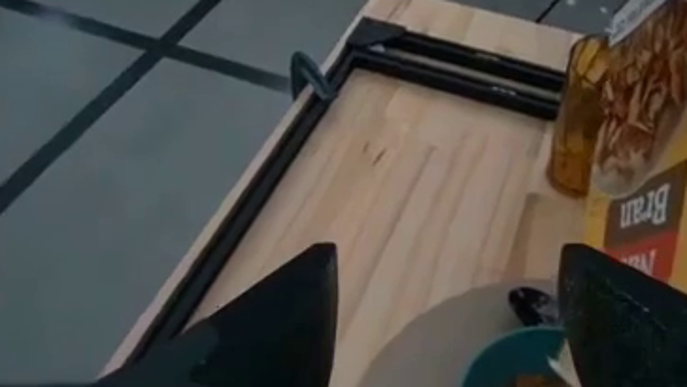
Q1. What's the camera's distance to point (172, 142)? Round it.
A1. 185 cm

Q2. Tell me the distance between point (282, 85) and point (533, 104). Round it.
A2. 139 cm

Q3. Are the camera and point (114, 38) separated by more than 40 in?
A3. Yes

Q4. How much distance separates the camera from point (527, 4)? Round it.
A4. 228 cm

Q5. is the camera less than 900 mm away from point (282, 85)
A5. No

